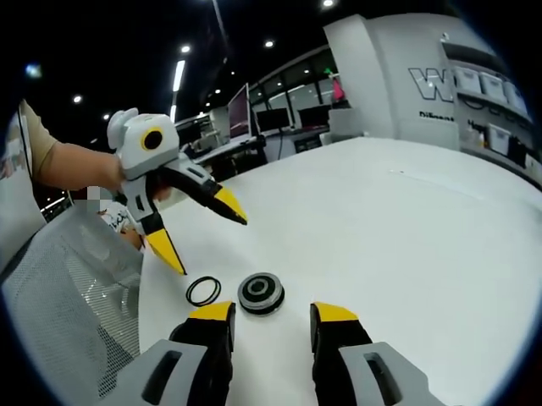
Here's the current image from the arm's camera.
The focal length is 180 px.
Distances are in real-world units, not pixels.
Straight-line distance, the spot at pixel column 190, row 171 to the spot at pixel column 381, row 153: 62.9cm.
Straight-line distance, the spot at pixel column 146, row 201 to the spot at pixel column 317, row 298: 19.7cm.
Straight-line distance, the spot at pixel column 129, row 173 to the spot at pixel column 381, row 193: 39.0cm.
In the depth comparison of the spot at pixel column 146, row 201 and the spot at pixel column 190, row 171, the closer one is the spot at pixel column 146, row 201.
